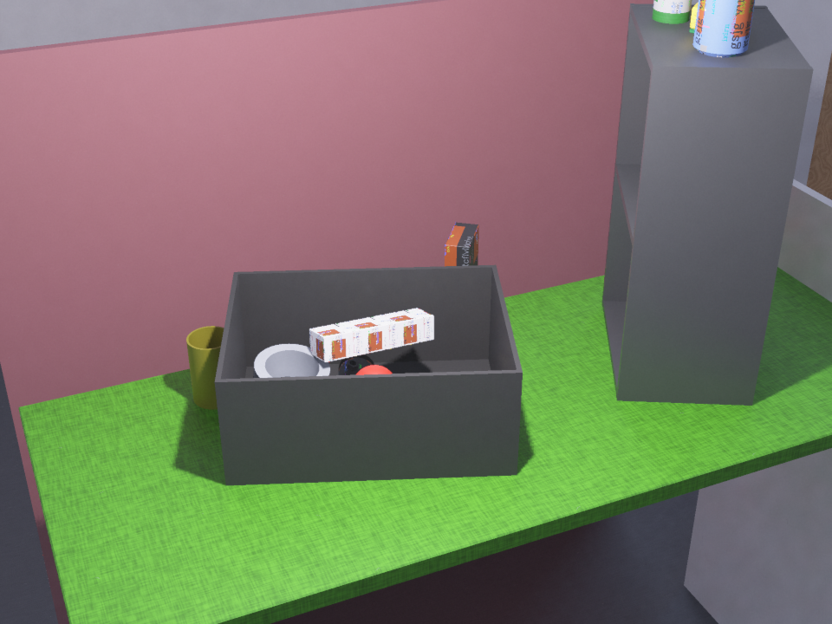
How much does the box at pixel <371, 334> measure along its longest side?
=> 0.6 ft or so.
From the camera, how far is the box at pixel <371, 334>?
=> I'd say 5.3 ft.
